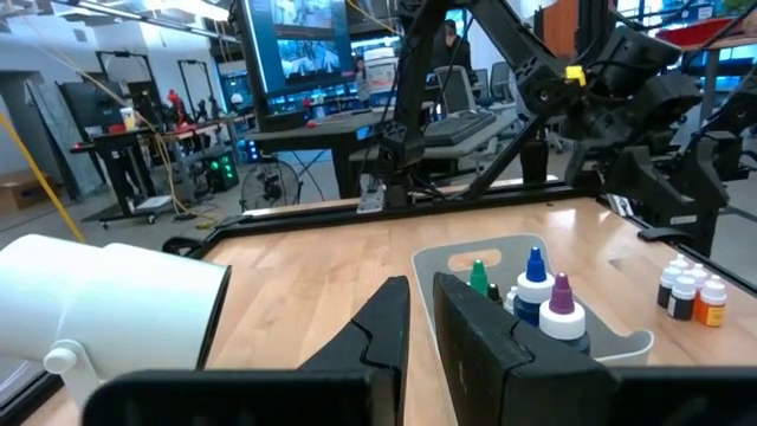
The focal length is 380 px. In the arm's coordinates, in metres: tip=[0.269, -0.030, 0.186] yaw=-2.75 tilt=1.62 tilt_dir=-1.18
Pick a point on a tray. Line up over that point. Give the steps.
Tray: pixel (613, 341)
Where the gripper would land: below the image
Offset right in the image: about 0.142 m
Offset up in the image: about 0.140 m
Image right, in the arm's axes = (cos(yaw), sin(yaw)) = (cos(-2.75), sin(-2.75)) = (-0.924, -0.382)
Image up, in the arm's axes = (-sin(yaw), cos(yaw)) = (0.382, -0.924)
Move = offset right * image right + offset up * image up = 0.142 * (-0.924, -0.382) + 0.140 * (0.382, -0.924) = (-0.078, -0.184) m
Goal = tip + move = (0.269, -0.030) + (-0.078, -0.184) = (0.191, -0.214) m
Length of the move = sqrt((-0.078)^2 + (-0.184)^2) = 0.200 m
Lined up already (within 0.02 m)? 0.200 >= 0.02, so no
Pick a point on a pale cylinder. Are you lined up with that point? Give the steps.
Pale cylinder: pixel (107, 309)
Where the gripper would land: below the image
Offset right in the image: about -0.211 m
Offset up in the image: about 0.134 m
Image right, in the arm's axes = (cos(yaw), sin(yaw)) = (cos(-2.75), sin(-2.75)) = (-0.924, -0.382)
Image up, in the arm's axes = (-sin(yaw), cos(yaw)) = (0.382, -0.924)
Move = offset right * image right + offset up * image up = -0.211 * (-0.924, -0.382) + 0.134 * (0.382, -0.924) = (0.246, -0.043) m
Goal = tip + move = (0.269, -0.030) + (0.246, -0.043) = (0.515, -0.073) m
Length of the move = sqrt(0.246^2 + (-0.043)^2) = 0.250 m
Lined up (within 0.02 m)? 0.250 >= 0.02, so no
